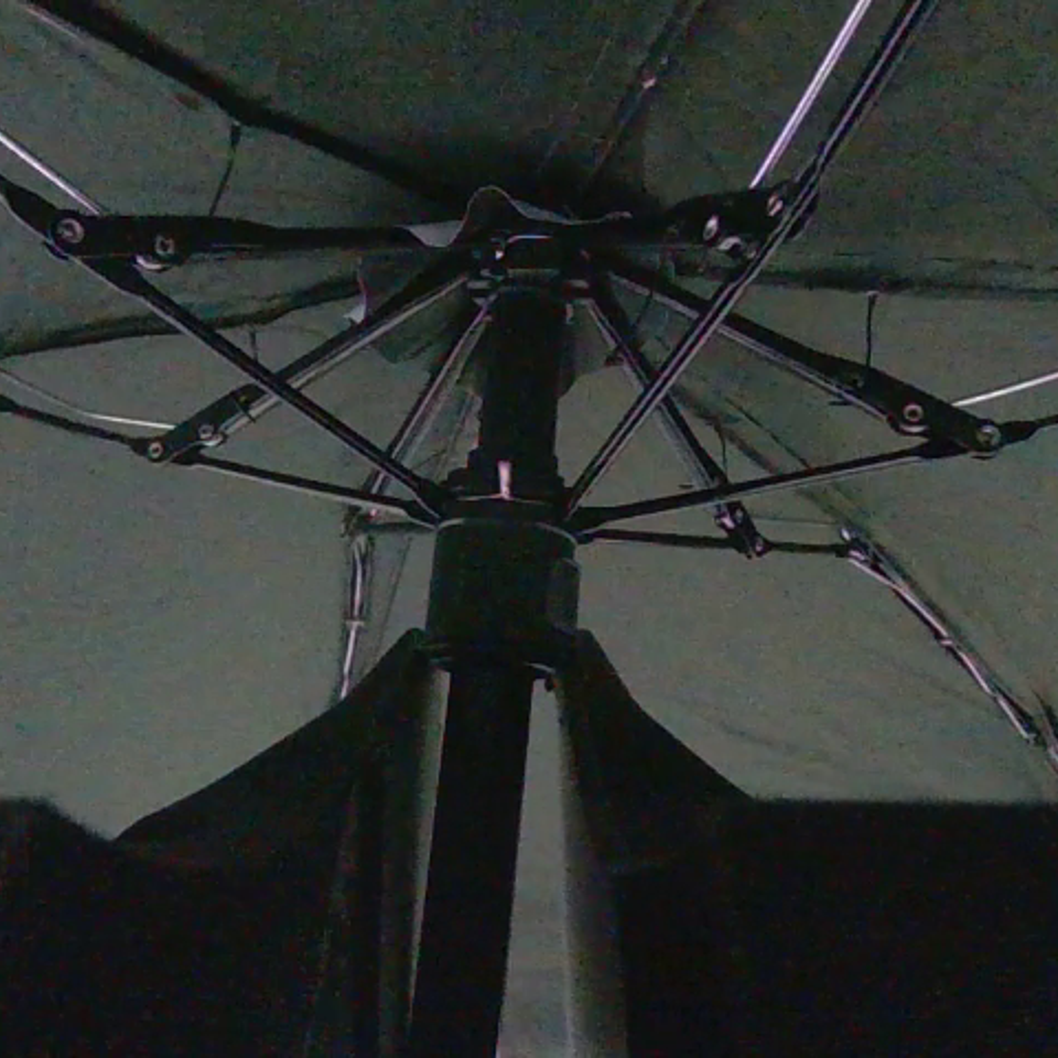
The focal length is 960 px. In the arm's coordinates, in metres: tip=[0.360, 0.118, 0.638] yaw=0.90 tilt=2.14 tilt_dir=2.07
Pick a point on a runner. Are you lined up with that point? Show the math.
Runner: at (503, 574)
Going straight down, the gripper lands at: (498, 645)
Gap right in the picture ≈ 0.006 m
Gap up in the picture ≈ 0.006 m
Picture right, in the arm's axes = (cos(yaw), sin(yaw)) = (cos(0.90), sin(0.90)) = (0.622, 0.783)
Picture up, in the arm's axes = (-sin(yaw), cos(yaw)) = (-0.783, 0.622)
Move = gap right × picture right + gap up × picture up = 0.006 × (0.622, 0.783) + 0.006 × (-0.783, 0.622) = (-0.001, 0.008) m
New position = tip + move = (0.360, 0.118) + (-0.001, 0.008) = (0.359, 0.126) m
Distance to move = √((-0.001)² + 0.008²) = 0.008 m
Lined up (within 0.02 m)? 0.008 < 0.02, so yes
